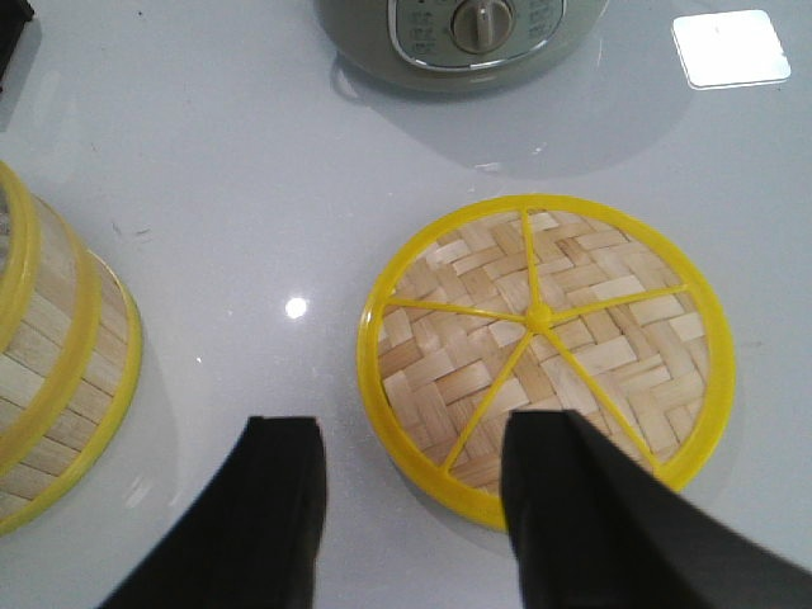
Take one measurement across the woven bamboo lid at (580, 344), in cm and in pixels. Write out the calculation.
Real size ≈ 21.9 cm
Edge pixels: (363, 393), (721, 313)
Size in pixels = √((721 − 363)² + (393 − 313)²) = 367 px
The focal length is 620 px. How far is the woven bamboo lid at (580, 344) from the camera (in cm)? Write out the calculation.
Depth = focal length × real size ÷ size in pixels = 620 × 21.9 ÷ 367 = 37.0 cm
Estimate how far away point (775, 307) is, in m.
0.397
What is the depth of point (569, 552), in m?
0.078
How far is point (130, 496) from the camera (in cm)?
38.1
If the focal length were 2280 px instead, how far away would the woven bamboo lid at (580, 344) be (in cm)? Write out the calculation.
Depth = focal length × real size ÷ size in pixels = 2280 × 21.9 ÷ 367 = 136.1 cm
